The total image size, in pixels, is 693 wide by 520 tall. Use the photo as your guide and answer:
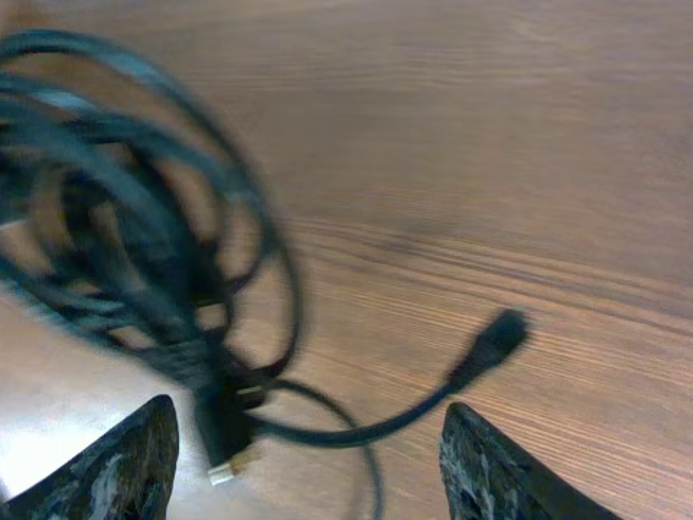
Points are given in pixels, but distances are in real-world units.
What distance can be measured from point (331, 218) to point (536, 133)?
165 mm

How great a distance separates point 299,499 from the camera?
318mm

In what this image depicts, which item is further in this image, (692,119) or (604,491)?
(692,119)

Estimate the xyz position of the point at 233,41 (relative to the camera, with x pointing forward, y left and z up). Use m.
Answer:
(0.527, 0.130, 0.252)

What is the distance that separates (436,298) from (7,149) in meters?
0.266

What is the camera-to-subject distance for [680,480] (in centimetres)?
25.0

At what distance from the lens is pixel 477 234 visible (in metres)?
0.337

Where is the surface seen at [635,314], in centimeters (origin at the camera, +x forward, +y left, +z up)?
(28.4, -16.8, -3.1)

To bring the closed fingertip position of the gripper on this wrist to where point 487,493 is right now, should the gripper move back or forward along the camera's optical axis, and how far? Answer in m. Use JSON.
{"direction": "back", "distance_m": 0.020}

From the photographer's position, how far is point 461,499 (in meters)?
0.087

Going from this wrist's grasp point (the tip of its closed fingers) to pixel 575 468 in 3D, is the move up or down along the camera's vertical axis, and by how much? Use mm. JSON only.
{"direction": "down", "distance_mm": 81}

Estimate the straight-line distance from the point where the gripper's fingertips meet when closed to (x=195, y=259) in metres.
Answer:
0.063

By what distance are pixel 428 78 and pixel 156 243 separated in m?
0.334

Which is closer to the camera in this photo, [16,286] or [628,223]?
[16,286]

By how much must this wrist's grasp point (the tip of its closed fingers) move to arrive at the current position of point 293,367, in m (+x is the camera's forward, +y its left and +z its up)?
(0.259, 0.033, -0.047)

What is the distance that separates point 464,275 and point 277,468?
0.189 meters

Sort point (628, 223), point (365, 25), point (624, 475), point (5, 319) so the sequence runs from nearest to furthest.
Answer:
1. point (624, 475)
2. point (628, 223)
3. point (365, 25)
4. point (5, 319)

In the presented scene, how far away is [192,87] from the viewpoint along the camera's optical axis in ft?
1.730

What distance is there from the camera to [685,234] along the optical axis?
0.289 meters

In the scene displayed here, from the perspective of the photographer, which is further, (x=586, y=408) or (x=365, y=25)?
(x=365, y=25)

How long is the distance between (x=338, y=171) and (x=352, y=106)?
0.218 feet

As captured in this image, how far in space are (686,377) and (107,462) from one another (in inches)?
11.69

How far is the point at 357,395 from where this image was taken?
0.328 meters

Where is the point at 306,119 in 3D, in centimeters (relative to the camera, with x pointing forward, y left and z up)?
(43.9, 3.8, 13.3)

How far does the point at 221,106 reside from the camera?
495 mm

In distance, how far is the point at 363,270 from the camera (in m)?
0.361

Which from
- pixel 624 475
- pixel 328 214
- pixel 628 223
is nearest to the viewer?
pixel 624 475
